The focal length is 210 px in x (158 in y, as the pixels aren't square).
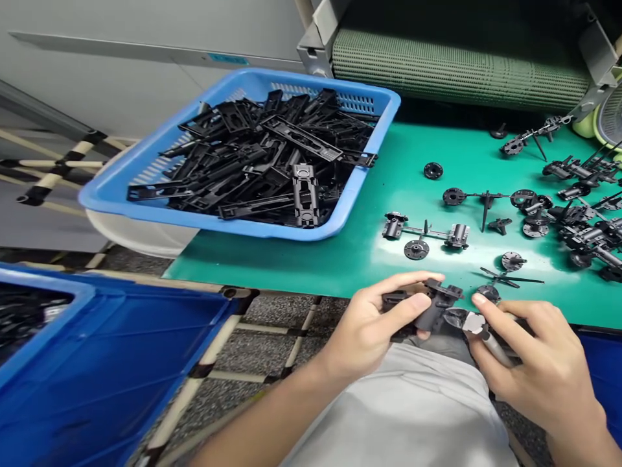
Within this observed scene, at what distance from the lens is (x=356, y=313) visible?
0.175 metres

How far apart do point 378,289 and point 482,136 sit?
0.463 meters

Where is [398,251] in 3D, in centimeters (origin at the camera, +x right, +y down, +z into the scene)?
(11.7, 3.6, 30.3)

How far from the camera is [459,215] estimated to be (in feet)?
0.965

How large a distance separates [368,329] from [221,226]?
0.196 meters

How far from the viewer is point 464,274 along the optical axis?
248 millimetres

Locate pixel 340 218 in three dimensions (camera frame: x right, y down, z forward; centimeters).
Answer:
(2.7, -2.1, 24.1)

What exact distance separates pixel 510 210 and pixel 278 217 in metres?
0.350

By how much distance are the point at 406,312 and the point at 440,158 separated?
374mm

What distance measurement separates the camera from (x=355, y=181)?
255mm

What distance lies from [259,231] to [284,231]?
0.023 m

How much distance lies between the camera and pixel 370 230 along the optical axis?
33.3cm

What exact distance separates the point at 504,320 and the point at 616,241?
1.062 ft

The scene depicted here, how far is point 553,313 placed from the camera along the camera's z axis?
10.3cm

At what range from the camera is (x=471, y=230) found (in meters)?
0.272

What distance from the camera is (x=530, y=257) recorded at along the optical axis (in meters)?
0.216

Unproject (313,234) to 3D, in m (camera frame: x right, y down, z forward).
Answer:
(0.003, 0.002, 0.244)

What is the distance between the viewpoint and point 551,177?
249 mm
